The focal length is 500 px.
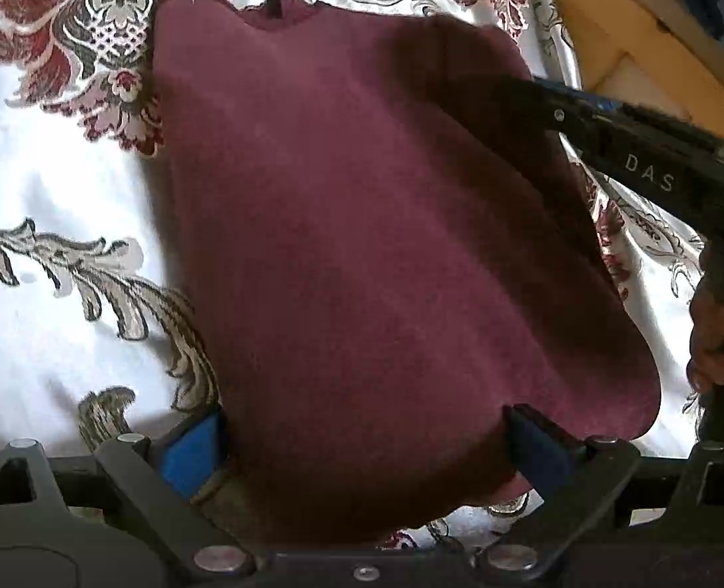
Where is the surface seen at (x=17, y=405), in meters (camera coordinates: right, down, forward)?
(-0.105, 0.034, 0.123)

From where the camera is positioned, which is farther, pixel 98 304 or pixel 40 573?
pixel 98 304

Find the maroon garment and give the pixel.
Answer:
(375, 249)

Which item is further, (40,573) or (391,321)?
(391,321)

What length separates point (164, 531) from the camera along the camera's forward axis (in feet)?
0.210

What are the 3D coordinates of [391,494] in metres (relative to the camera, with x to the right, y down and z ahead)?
(0.008, 0.057, 0.134)

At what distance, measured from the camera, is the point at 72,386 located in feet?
0.452

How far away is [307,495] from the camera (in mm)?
135

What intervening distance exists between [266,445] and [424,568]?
8.8cm

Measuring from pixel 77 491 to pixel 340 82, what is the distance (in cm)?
21.1

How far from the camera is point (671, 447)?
0.258 m

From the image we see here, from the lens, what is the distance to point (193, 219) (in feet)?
0.554

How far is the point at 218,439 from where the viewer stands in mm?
138

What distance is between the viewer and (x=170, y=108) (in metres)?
0.188

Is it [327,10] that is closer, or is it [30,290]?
[30,290]

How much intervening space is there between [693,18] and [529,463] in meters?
0.496

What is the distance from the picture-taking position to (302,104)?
0.690 ft

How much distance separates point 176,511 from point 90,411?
0.085m
